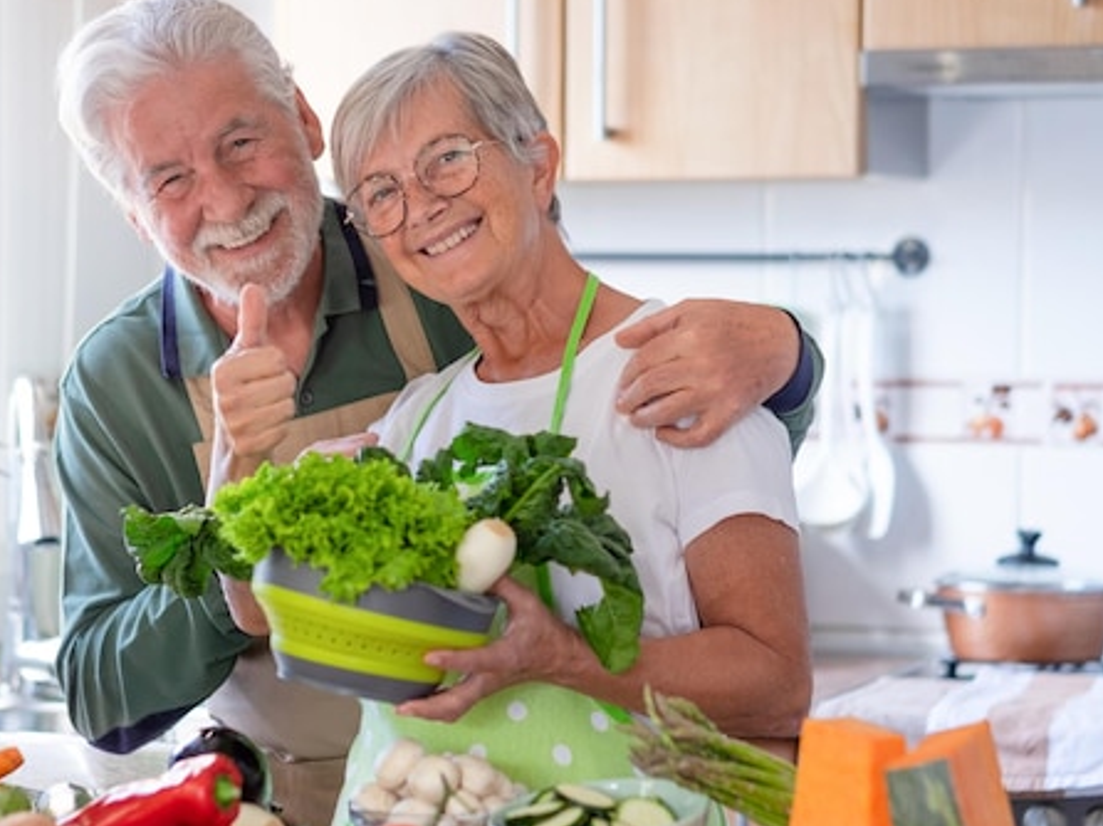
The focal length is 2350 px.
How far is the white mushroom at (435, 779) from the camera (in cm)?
196.9
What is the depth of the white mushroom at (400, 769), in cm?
199.7
